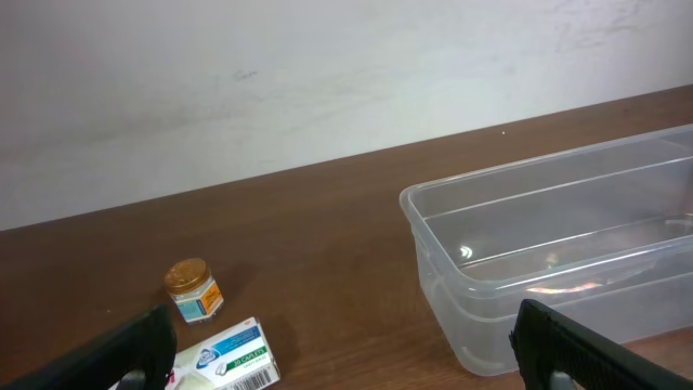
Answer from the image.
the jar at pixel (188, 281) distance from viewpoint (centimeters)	31
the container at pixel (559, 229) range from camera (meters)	0.35
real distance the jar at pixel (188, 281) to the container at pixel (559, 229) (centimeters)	36
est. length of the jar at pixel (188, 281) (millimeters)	59
